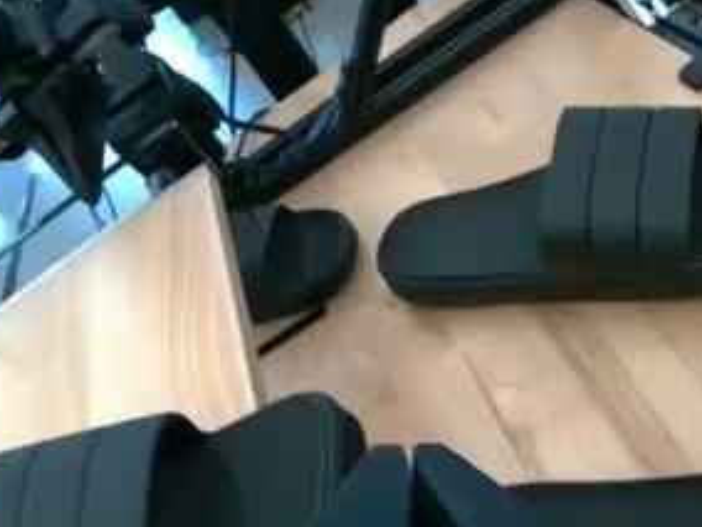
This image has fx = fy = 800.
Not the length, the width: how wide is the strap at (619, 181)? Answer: Approx. 7 cm
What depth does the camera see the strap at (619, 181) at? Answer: Approx. 41 cm
